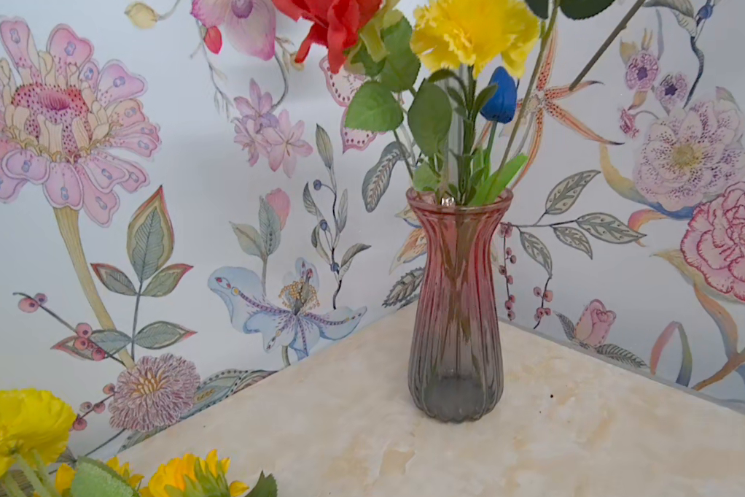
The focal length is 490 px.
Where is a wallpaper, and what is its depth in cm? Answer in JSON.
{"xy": [53, 168], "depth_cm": 40.2}
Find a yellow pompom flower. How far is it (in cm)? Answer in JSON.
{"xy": [5, 424], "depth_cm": 29.6}
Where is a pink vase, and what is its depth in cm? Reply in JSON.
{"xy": [457, 354], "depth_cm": 47.7}
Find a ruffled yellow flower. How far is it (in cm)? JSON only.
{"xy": [476, 25], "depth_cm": 28.6}
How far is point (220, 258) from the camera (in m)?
0.532
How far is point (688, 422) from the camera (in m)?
0.508
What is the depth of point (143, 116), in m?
0.442
